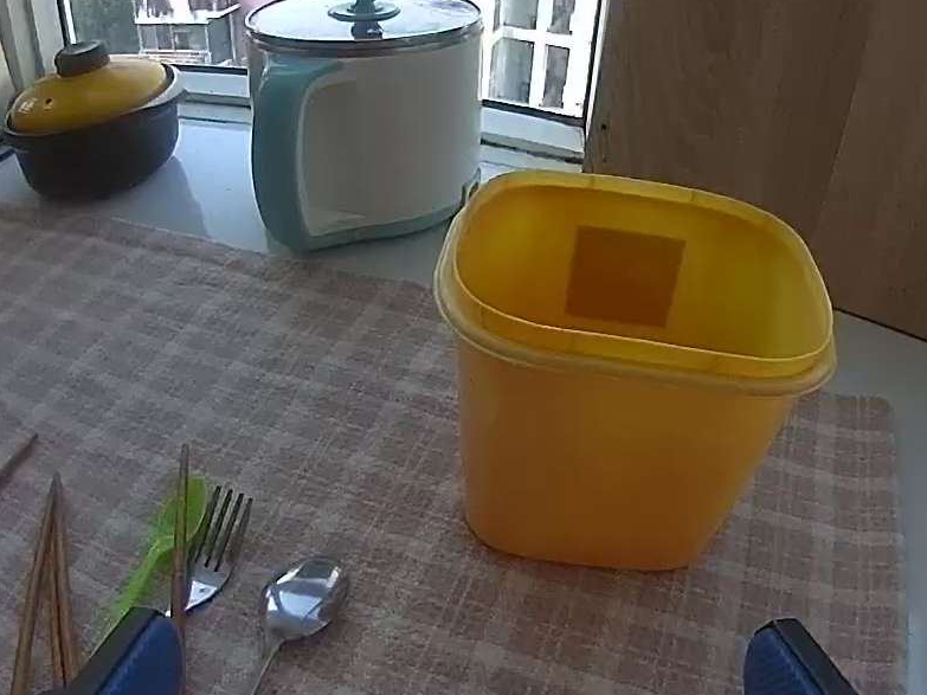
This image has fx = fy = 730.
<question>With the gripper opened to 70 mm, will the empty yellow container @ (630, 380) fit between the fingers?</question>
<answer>nope</answer>
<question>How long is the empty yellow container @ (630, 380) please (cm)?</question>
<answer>17.1</answer>
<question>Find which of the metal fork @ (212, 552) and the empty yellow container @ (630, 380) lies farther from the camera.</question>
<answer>metal fork</answer>
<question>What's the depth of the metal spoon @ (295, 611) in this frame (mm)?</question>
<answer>303</answer>
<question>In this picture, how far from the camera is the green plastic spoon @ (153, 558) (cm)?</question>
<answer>31.3</answer>
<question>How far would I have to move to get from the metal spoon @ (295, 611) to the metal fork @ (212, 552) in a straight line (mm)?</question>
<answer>53</answer>
